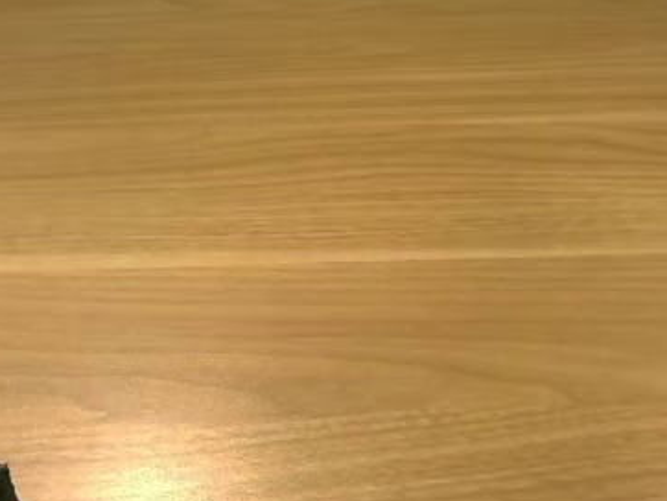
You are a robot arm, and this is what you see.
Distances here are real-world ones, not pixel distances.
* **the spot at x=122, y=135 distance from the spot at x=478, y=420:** 24 cm
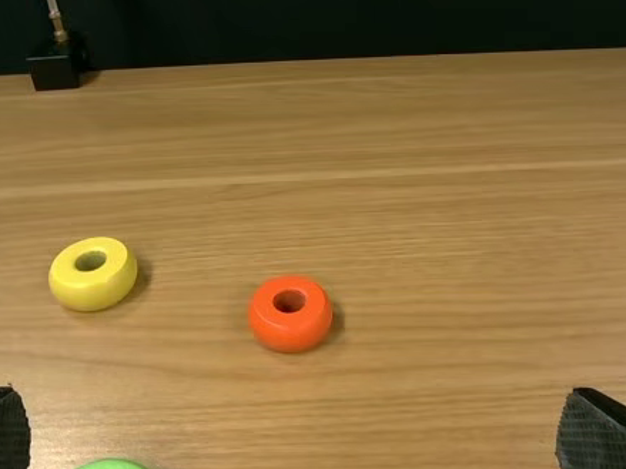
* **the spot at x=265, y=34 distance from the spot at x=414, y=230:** 39 cm
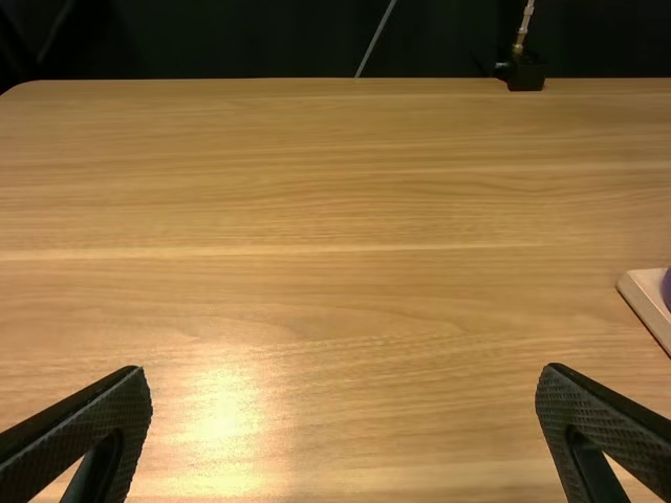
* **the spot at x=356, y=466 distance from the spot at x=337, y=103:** 42 cm
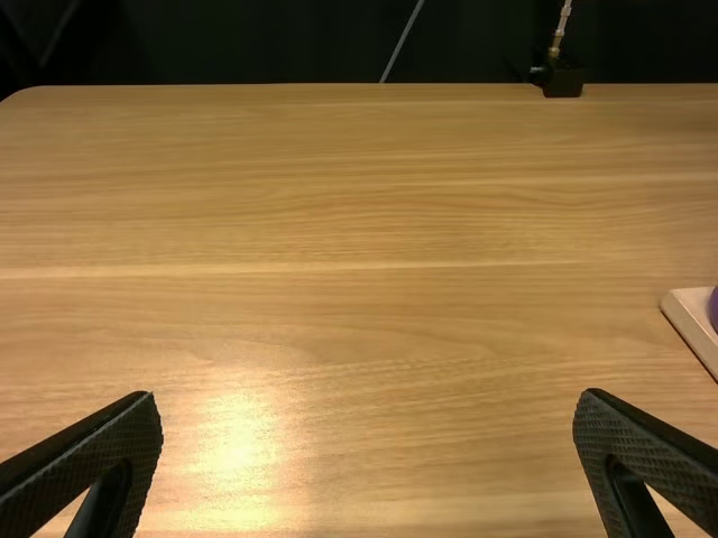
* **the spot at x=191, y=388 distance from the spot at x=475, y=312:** 17 cm
